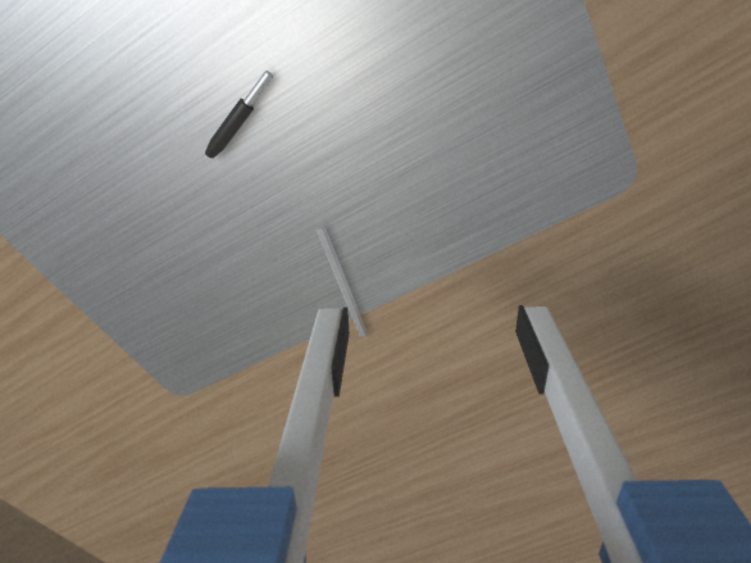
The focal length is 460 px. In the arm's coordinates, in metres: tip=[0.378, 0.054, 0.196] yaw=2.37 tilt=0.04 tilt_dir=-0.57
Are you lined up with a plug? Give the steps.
Plug: pixel (236, 118)
Where the gripper would land: (428, 207)
Offset right in the image ≈ -0.088 m
Offset up in the image ≈ 0.045 m
Image right, in the arm's axes = (cos(yaw), sin(yaw)) = (cos(2.37), sin(2.37)) = (-0.717, 0.697)
Image up, in the arm's axes = (-sin(yaw), cos(yaw)) = (-0.697, -0.717)
Move = offset right · image right + offset up · image up = -0.088 · (-0.717, 0.697) + 0.045 · (-0.697, -0.717) = (0.032, -0.094) m
Goal = tip + move = (0.378, 0.054) + (0.032, -0.094) = (0.410, -0.040) m
Distance to move = √(0.032² + (-0.094)²) = 0.099 m
Lined up (within 0.02 m)? 0.099 ≥ 0.02, so no
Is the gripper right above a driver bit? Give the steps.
Driver bit: pixel (341, 280)
Where the gripper would land: (428, 207)
Offset right in the image ≈ -0.047 m
Offset up in the image ≈ -0.041 m
Image right, in the arm's axes = (cos(yaw), sin(yaw)) = (cos(2.37), sin(2.37)) = (-0.717, 0.697)
Image up, in the arm's axes = (-sin(yaw), cos(yaw)) = (-0.697, -0.717)
Move = offset right · image right + offset up · image up = -0.047 · (-0.717, 0.697) + (-0.041) · (-0.697, -0.717) = (0.062, -0.003) m
Goal = tip + move = (0.378, 0.054) + (0.062, -0.003) = (0.440, 0.051) m
Distance to move = √(0.062² + (-0.003)²) = 0.062 m
Lined up (within 0.02 m)? 0.062 ≥ 0.02, so no
